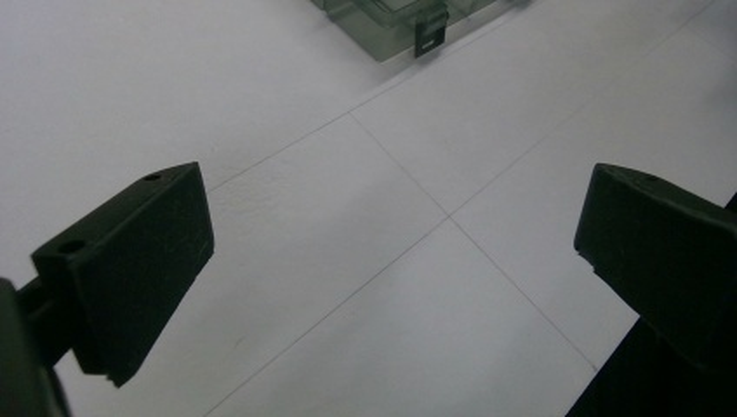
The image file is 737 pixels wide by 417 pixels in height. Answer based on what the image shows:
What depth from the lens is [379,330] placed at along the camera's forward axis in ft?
0.60

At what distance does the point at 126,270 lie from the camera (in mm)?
64

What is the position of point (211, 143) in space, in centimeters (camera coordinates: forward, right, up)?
(22.0, -9.2, 3.8)

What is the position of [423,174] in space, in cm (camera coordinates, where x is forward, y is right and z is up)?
(22.8, 3.3, 2.1)

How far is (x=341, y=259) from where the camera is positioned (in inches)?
7.81

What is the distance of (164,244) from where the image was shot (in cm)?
7.4

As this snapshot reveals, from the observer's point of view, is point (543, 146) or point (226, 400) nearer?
point (226, 400)

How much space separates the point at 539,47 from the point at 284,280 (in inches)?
10.30

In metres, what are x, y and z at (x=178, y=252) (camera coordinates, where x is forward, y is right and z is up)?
(0.078, -0.040, -0.009)

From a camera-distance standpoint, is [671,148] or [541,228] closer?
[541,228]

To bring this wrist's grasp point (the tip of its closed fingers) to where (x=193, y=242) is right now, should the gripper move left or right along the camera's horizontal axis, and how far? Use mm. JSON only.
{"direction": "left", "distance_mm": 44}

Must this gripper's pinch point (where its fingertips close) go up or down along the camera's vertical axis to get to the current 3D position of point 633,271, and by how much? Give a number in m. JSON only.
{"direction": "down", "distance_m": 0.018}

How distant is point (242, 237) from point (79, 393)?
0.09 metres

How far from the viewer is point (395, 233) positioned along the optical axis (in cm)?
20.9

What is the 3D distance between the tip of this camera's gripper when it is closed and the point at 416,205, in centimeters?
11.3

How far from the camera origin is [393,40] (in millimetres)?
249

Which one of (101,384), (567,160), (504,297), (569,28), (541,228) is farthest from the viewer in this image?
(569,28)

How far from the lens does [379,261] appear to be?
0.658 ft

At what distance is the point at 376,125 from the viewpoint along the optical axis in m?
0.24

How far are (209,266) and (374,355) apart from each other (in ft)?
0.30

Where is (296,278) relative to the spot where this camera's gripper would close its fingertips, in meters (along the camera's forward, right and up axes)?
(0.083, -0.041, -0.040)

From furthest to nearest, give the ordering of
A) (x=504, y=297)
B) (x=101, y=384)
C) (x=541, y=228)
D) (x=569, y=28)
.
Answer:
1. (x=569, y=28)
2. (x=541, y=228)
3. (x=504, y=297)
4. (x=101, y=384)

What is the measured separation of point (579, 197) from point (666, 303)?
0.18 metres

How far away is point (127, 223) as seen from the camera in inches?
2.54

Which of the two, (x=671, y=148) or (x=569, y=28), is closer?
(x=671, y=148)

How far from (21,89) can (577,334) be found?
34.2 centimetres

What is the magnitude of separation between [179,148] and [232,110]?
39 mm
